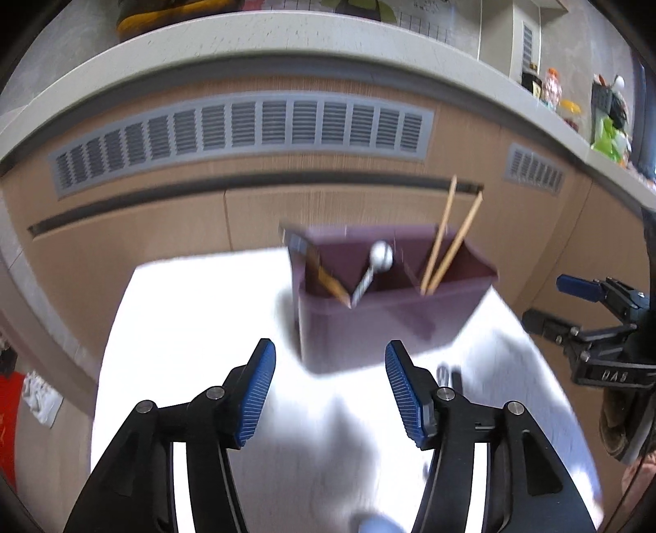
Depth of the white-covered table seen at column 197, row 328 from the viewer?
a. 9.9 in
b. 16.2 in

a

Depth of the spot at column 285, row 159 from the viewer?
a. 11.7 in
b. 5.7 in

a

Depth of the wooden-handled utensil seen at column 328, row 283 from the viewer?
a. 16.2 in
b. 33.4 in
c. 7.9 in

c

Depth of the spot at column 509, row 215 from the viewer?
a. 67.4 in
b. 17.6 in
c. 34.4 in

b

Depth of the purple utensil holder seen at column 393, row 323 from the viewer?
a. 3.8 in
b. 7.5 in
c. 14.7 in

b

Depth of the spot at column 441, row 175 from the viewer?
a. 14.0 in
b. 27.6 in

a

